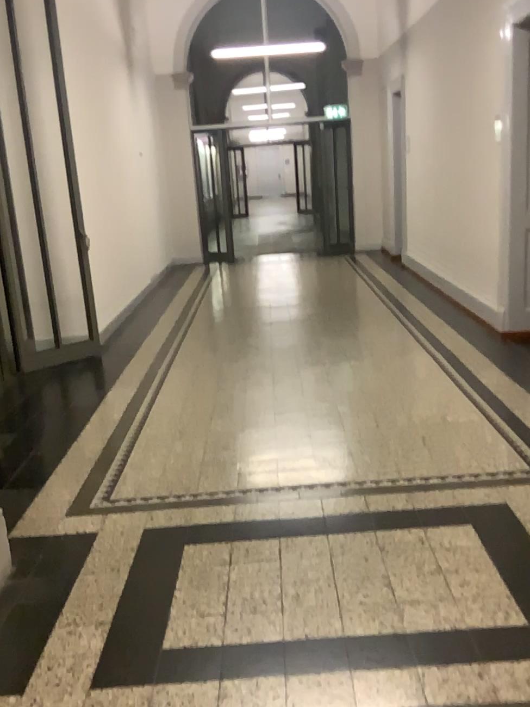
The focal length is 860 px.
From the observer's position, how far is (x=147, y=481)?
14.6ft

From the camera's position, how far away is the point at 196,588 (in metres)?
3.24

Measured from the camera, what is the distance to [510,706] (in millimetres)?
2392

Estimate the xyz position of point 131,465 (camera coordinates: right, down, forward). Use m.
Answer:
(-0.74, 0.62, 4.72)

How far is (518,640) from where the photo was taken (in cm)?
273

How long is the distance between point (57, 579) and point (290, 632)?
1.06 m

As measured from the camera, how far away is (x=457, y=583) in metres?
3.15

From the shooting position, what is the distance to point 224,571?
3367mm

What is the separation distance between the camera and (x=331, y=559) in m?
3.42

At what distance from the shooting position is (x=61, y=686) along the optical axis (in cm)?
265

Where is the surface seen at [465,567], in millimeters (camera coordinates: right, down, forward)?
(773, 824, 3268)

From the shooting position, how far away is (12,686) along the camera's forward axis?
267 centimetres

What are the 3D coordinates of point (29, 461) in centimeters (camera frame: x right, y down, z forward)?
(-133, 61, 486)
